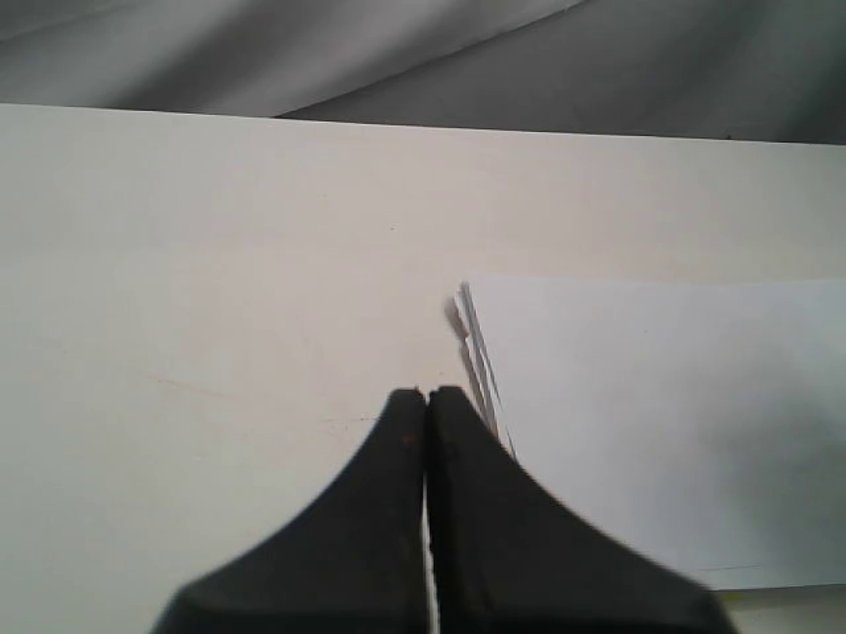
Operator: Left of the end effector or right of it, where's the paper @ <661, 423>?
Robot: Right
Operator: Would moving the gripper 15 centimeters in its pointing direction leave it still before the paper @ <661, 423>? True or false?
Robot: True
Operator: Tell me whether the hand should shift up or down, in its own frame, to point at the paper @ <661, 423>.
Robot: Down
